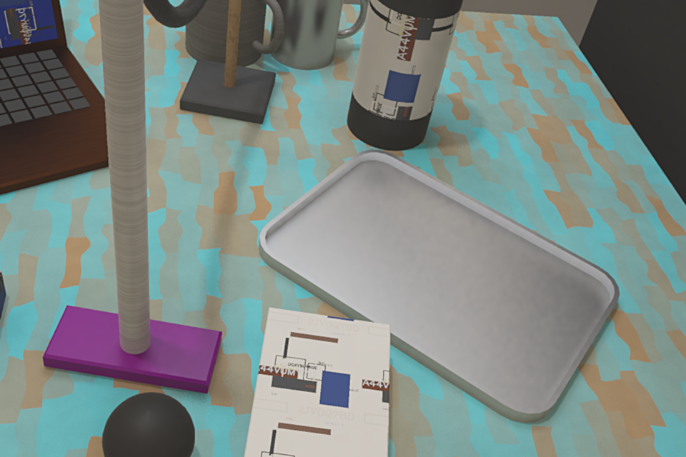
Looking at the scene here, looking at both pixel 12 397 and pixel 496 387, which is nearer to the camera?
pixel 12 397

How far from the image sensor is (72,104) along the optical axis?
0.793 meters

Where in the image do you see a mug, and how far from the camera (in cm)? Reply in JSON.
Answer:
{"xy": [214, 31], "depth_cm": 87.2}

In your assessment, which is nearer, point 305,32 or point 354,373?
point 354,373

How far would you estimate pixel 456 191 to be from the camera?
786mm

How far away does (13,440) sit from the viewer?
54.0 centimetres

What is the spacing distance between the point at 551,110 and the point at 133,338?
586 millimetres

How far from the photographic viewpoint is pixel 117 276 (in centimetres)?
53.6

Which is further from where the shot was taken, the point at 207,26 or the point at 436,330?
the point at 207,26

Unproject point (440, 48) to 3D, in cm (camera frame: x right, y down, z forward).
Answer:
(9.4, -17.3, 76.6)

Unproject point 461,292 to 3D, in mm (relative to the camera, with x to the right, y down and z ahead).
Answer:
(104, 56, 700)

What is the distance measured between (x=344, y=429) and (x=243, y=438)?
78mm

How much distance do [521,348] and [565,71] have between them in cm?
48.3

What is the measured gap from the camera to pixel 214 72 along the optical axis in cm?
86.8

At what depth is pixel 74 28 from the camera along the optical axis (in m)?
0.916

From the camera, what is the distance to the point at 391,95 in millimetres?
792

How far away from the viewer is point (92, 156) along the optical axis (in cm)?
74.3
